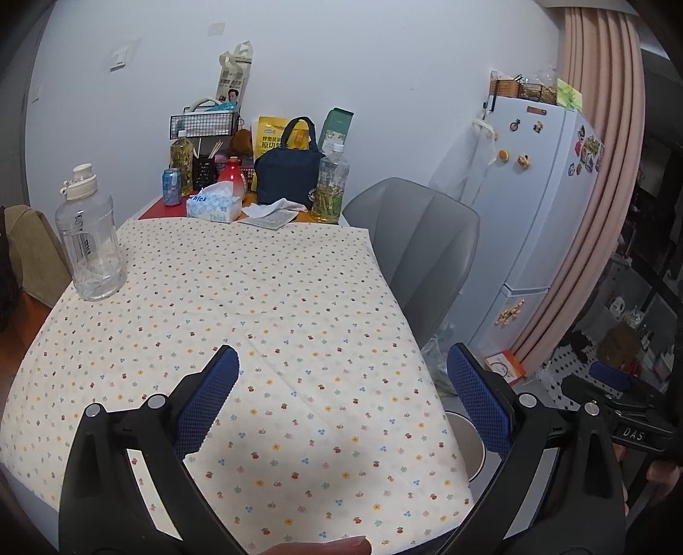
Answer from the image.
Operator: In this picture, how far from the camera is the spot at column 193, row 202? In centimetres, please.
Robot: around 59.4cm
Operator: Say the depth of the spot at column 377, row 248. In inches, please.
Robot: around 34.9in
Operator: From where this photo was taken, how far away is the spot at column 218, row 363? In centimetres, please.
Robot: around 9.2cm
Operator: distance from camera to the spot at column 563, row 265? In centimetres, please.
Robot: around 103.3cm
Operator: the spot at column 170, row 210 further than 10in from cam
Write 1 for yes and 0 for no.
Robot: 1
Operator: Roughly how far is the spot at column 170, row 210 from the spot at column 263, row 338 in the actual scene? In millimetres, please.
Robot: around 574mm
